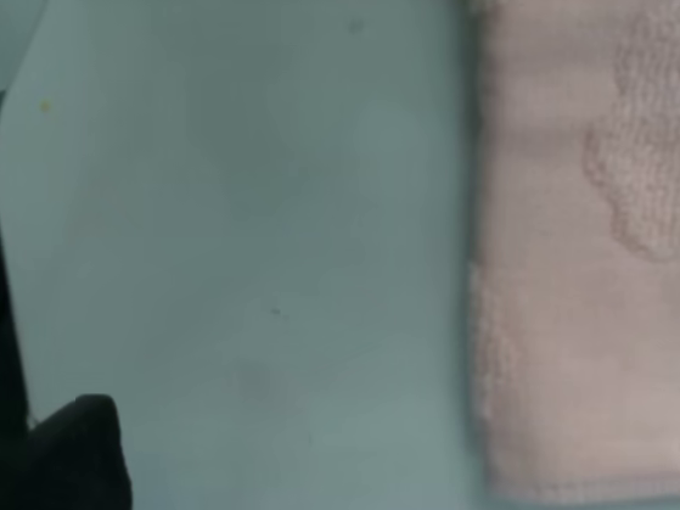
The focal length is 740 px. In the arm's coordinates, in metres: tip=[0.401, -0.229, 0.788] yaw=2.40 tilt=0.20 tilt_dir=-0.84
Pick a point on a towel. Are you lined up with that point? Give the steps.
Towel: pixel (623, 275)
Going straight down, the gripper lands at: (438, 275)
Error right in the image ≈ 0.039 m
Error up in the image ≈ 0.007 m
Image right, in the arm's axes = (cos(yaw), sin(yaw)) = (cos(2.40), sin(2.40)) = (-0.737, 0.675)
Image up, in the arm's axes = (-sin(yaw), cos(yaw)) = (-0.675, -0.737)
Move = error right × image right + error up × image up = 0.039 × (-0.737, 0.675) + 0.007 × (-0.675, -0.737) = (-0.033, 0.021) m
Goal = tip + move = (0.401, -0.229) + (-0.033, 0.021) = (0.368, -0.208) m
Distance to move = √((-0.033)² + 0.021²) = 0.039 m
Lined up (within 0.02 m)? 0.039 ≥ 0.02, so no
